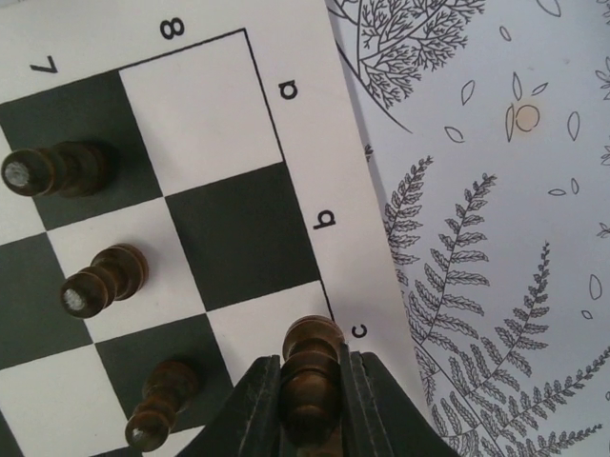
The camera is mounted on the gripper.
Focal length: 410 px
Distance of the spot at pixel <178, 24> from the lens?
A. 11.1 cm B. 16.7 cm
A
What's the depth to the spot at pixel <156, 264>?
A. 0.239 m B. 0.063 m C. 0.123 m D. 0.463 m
C
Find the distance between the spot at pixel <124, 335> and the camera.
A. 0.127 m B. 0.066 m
A
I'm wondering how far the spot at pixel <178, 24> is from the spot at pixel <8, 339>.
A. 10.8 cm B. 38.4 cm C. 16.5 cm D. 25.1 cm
A
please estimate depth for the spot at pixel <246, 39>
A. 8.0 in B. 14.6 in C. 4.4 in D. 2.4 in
C
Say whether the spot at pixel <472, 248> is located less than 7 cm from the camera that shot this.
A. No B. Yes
A
